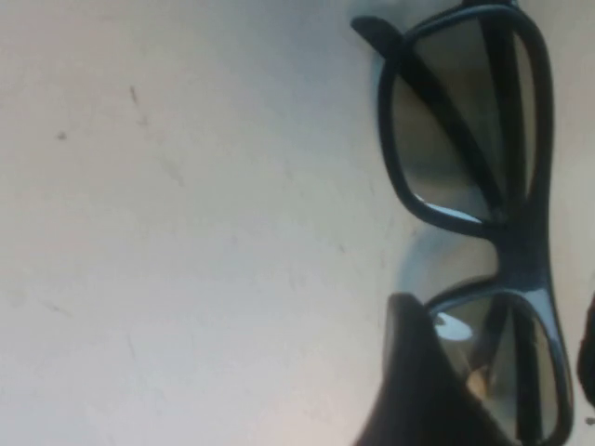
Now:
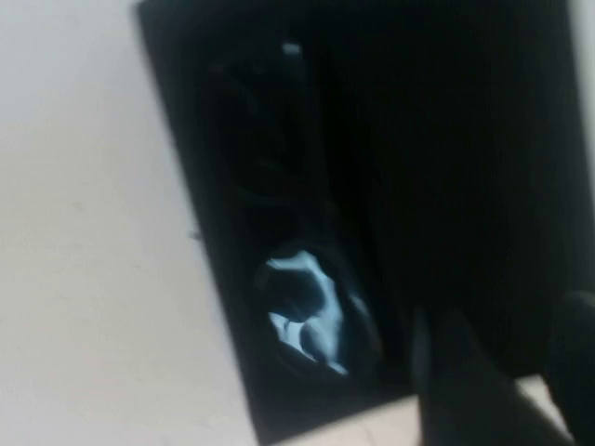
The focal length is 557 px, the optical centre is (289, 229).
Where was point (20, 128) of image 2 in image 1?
out of view
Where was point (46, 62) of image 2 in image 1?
out of view
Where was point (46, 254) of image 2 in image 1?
out of view
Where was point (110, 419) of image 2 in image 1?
out of view
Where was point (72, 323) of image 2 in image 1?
out of view
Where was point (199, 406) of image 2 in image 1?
out of view
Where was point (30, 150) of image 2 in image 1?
out of view
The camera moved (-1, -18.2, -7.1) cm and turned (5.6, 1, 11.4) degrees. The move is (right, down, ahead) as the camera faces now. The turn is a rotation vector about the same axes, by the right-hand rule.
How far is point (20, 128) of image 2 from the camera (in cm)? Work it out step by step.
Same point in image 1: out of view, so can't triangulate
Depth ≈ 21.1 cm
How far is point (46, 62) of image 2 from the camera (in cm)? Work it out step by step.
Same point in image 1: out of view, so can't triangulate
Depth ≈ 20.9 cm
